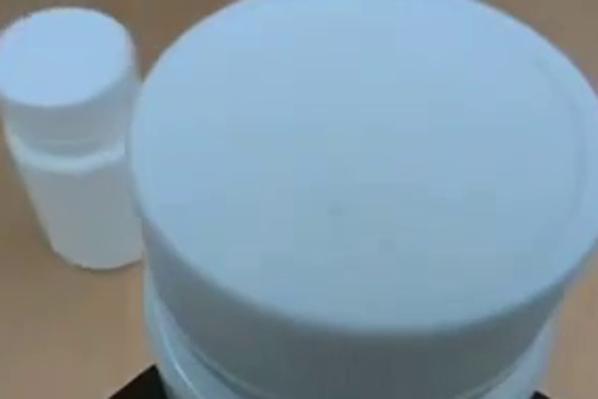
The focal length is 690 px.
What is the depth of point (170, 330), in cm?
6.6
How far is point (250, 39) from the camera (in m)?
0.062
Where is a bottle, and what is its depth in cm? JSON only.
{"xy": [60, 62], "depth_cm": 16.4}
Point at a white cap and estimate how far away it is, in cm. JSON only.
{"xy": [375, 144], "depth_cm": 5.4}
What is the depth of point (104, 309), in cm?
20.6
